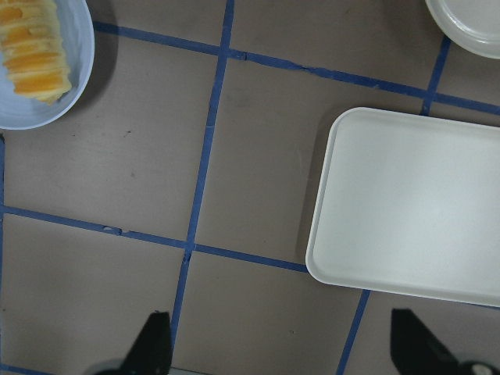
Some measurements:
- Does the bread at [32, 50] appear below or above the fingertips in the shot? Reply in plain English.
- In the shot, the bread at [32, 50] is above the fingertips.
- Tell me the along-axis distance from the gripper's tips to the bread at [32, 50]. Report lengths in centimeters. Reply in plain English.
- Looking down the gripper's axis, the fingertips are behind the bread at [32, 50] by 22.6 cm.
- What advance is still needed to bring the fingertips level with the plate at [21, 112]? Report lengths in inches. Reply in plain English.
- The axial distance from the jaws to the plate at [21, 112] is 10.7 in.
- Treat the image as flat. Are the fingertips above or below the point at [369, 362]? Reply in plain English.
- The fingertips appear above the point at [369, 362] in the image.
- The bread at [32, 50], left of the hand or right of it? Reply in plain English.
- With respect to the fingers, the bread at [32, 50] is located on the left.
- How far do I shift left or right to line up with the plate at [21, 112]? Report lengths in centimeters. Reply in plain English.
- With respect to the gripper tips, the lateral displacement of the plate at [21, 112] is 28.0 cm left.
